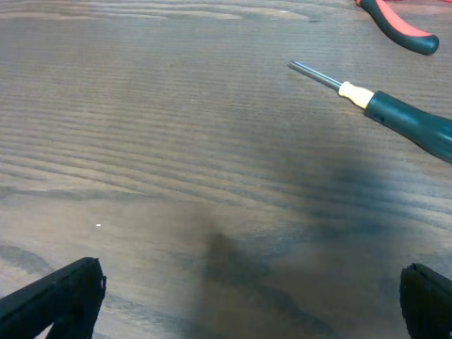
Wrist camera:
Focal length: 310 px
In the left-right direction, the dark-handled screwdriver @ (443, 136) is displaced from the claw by 11.3 cm right.
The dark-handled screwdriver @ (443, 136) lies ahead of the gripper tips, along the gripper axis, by 10.0 cm.
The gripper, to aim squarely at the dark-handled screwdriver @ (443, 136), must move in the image up.
